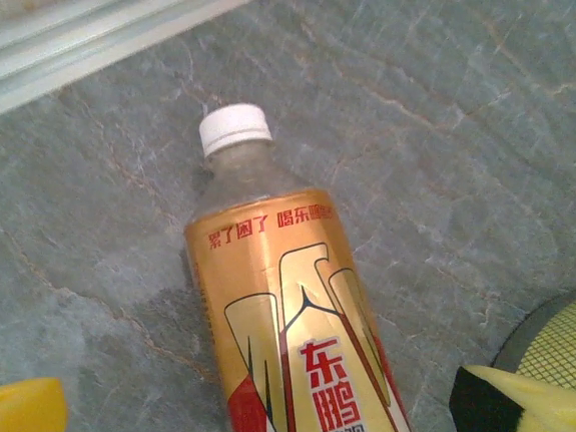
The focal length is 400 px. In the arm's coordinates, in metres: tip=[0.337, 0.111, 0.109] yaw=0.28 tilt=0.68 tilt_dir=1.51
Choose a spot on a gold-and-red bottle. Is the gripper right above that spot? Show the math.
Gold-and-red bottle: at (307, 351)
Where the gripper would land: (223, 364)
Gap right in the picture ≈ 0.026 m
Gap up in the picture ≈ 0.005 m
Picture right, in the arm's axes = (cos(yaw), sin(yaw)) = (cos(0.28), sin(0.28)) = (0.961, 0.276)
Picture up, in the arm's axes = (-sin(yaw), cos(yaw)) = (-0.276, 0.961)
Move = gap right × picture right + gap up × picture up = 0.026 × (0.961, 0.276) + 0.005 × (-0.276, 0.961) = (0.024, 0.012) m
New position = tip + move = (0.337, 0.111) + (0.024, 0.012) = (0.361, 0.123) m
Distance to move = √(0.024² + 0.012²) = 0.027 m
Lined up (within 0.02 m)? 0.027 ≥ 0.02, so no
